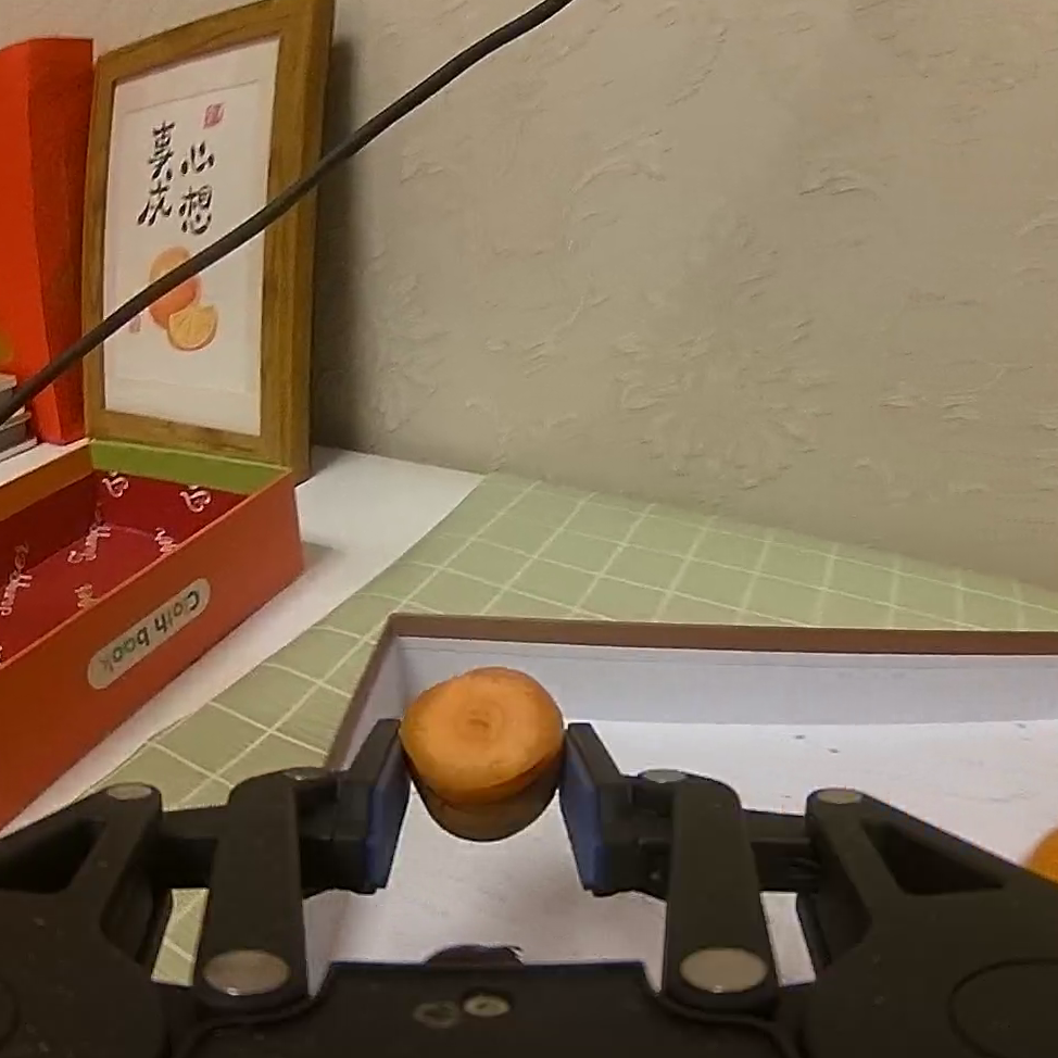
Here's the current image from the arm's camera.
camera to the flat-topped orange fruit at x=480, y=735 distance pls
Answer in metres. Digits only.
0.143
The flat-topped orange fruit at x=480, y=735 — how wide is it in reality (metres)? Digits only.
0.028
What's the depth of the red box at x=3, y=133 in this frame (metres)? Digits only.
0.536
